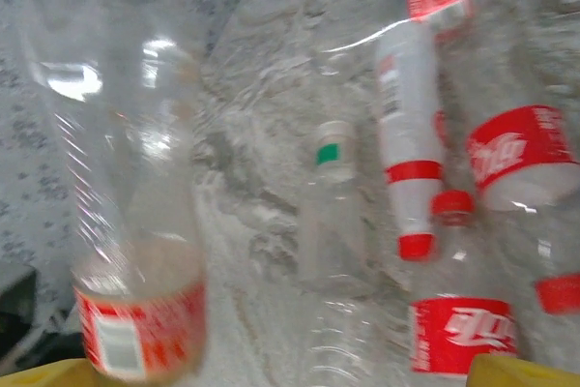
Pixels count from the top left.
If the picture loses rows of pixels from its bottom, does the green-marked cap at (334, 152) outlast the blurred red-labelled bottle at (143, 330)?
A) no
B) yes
B
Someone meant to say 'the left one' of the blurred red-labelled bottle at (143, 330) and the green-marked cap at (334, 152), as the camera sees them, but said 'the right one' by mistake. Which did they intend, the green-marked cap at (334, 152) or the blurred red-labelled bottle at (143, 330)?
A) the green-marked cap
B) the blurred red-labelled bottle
B
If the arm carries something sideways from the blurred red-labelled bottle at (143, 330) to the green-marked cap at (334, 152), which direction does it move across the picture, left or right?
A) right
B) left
A
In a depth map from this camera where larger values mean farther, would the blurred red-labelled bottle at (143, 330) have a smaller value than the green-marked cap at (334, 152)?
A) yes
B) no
A
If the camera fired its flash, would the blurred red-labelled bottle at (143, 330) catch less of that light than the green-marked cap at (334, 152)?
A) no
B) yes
A
